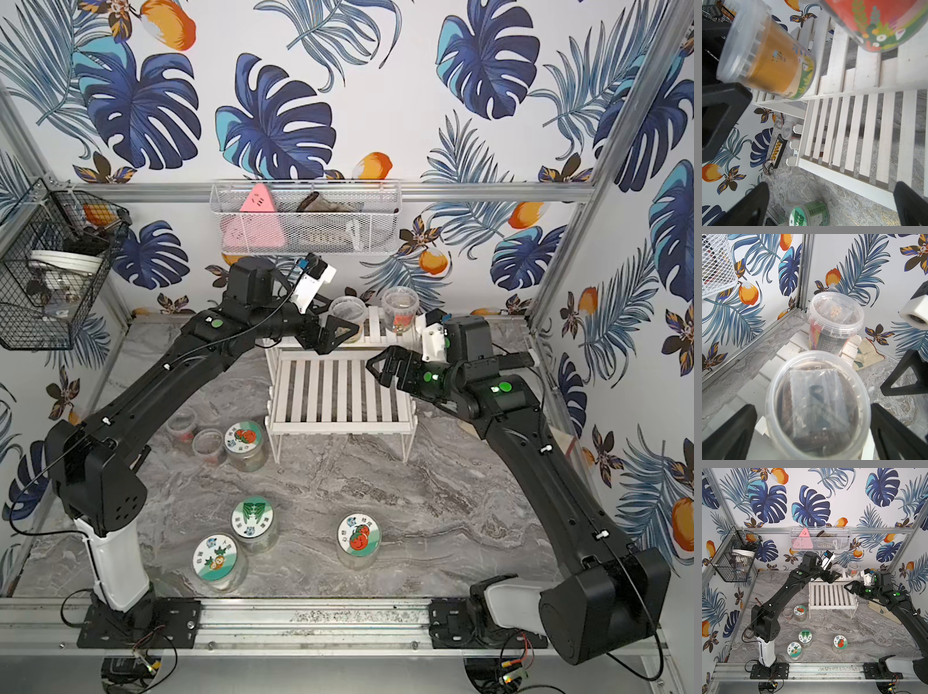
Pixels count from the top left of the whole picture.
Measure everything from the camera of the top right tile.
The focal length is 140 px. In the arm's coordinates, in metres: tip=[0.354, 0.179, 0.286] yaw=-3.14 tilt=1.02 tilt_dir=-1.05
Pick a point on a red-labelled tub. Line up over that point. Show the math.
Red-labelled tub: pixel (876, 19)
Spot straight below the gripper: (912, 177)
Error right in the picture ≈ 0.053 m (as if seen from straight overhead; perspective puts the point's pixel left of the landing spot)
Error up in the picture ≈ 0.078 m
Picture right, in the arm's axes = (cos(yaw), sin(yaw)) = (cos(-3.14), sin(-3.14)) = (-1.000, -0.002)
Picture up, in the arm's axes = (-sin(yaw), cos(yaw)) = (0.002, -1.000)
Move = error right × picture right + error up × picture up = 0.053 × (-1.000, -0.002) + 0.078 × (0.002, -1.000) = (-0.053, -0.078) m
New position = tip + move = (0.354, 0.179) + (-0.053, -0.078) = (0.301, 0.101) m
Length of the move = √((-0.053)² + (-0.078)²) = 0.094 m
Already lined up (within 0.02 m)? 0.094 ≥ 0.02, so no
